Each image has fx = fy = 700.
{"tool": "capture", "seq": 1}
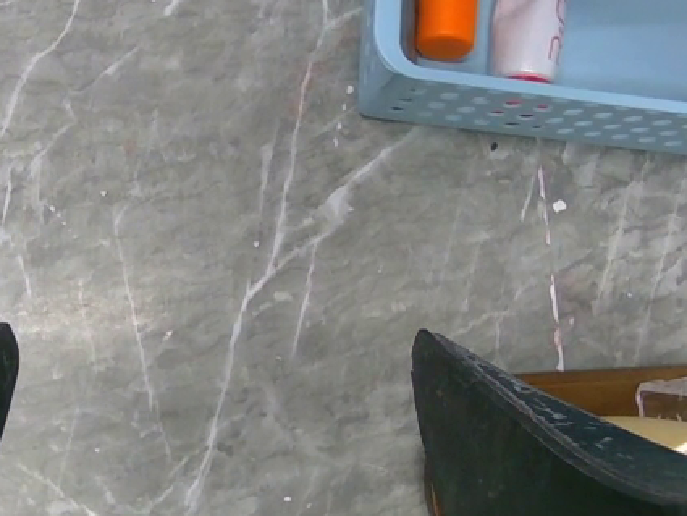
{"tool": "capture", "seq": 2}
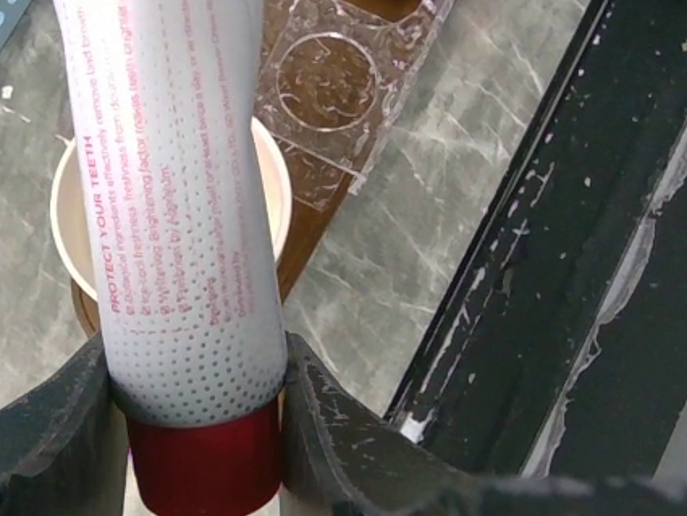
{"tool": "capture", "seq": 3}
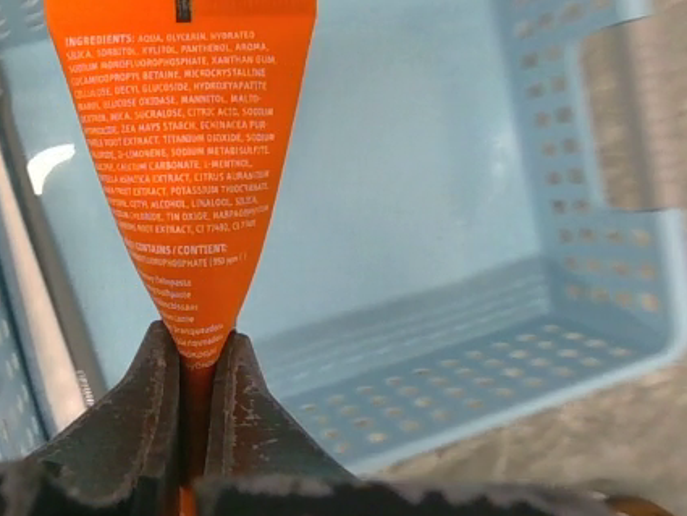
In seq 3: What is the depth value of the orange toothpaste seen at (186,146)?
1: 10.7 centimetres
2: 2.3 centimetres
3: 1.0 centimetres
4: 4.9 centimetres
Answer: 1
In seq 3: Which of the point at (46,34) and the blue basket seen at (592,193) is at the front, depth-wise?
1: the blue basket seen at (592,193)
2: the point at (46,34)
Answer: 2
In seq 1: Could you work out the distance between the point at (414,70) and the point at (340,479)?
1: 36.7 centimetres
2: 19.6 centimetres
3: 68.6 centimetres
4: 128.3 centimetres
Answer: 2
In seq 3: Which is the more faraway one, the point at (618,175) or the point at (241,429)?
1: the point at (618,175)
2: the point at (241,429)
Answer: 1
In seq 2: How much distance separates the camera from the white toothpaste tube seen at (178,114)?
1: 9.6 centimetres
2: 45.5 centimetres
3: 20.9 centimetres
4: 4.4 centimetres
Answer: 1
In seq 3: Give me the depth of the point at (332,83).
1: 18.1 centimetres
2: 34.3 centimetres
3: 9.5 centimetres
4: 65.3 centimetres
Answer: 2
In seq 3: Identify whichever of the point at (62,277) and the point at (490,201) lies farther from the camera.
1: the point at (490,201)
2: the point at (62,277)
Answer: 1
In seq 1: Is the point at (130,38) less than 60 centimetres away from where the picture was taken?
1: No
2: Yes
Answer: 2
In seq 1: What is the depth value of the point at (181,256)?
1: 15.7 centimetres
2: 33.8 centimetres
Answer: 2
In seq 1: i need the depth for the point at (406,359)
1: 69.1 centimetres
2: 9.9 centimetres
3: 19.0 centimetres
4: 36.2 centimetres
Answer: 4
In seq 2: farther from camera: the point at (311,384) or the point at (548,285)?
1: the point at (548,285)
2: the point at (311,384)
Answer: 1
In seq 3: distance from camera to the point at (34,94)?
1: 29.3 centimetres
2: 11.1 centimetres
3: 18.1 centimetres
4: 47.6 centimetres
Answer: 1
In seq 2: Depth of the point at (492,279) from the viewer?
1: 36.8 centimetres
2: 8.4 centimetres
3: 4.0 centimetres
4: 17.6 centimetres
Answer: 1
